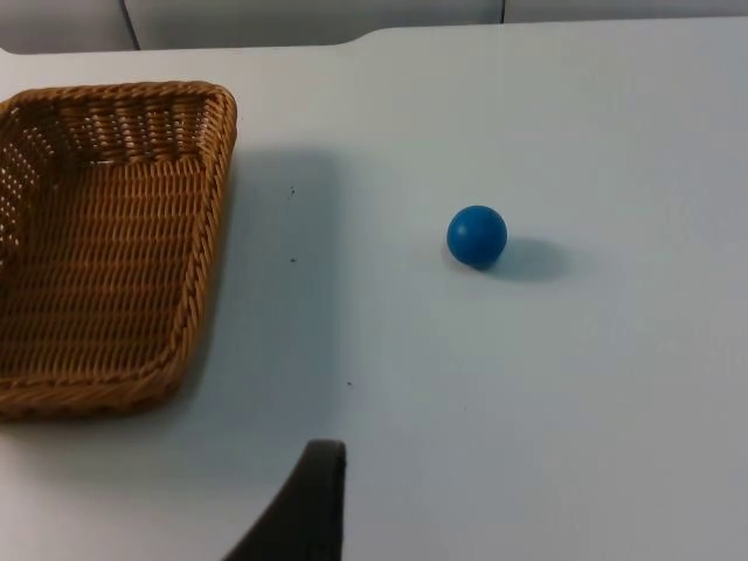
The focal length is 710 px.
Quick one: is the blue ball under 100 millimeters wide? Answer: yes
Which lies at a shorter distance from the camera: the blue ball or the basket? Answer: the blue ball
